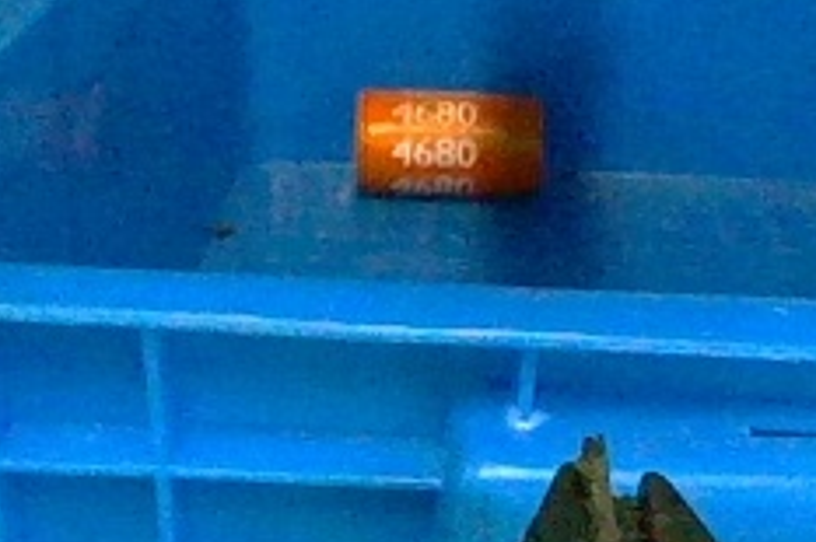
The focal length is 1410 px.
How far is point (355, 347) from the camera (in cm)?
19.7
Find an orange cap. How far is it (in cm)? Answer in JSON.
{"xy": [446, 138], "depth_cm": 59.1}
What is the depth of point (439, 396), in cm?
20.1
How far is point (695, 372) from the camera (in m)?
0.20
